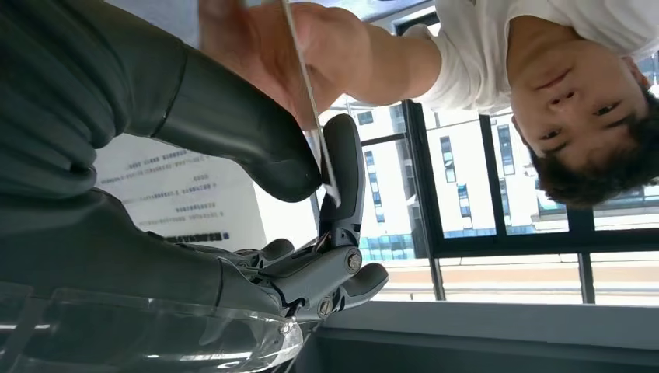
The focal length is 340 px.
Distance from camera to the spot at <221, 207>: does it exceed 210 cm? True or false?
true

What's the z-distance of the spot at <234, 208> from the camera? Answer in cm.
336 cm

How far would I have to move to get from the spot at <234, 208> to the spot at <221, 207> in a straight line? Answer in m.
0.17 m

